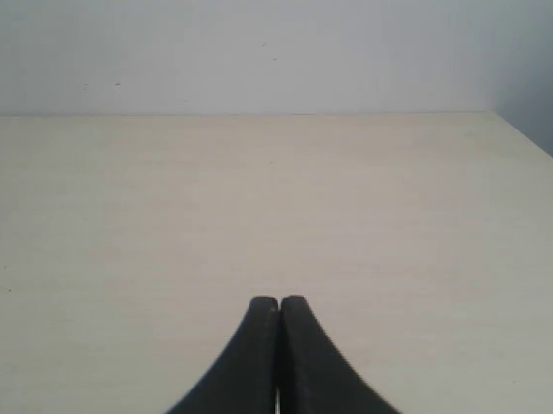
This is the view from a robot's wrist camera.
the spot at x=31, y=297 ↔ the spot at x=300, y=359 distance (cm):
34
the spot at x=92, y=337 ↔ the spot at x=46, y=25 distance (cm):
40
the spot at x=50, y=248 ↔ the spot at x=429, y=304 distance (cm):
32
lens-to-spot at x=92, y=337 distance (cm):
34
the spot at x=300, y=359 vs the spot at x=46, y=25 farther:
spot at x=46, y=25
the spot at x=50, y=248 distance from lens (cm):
42
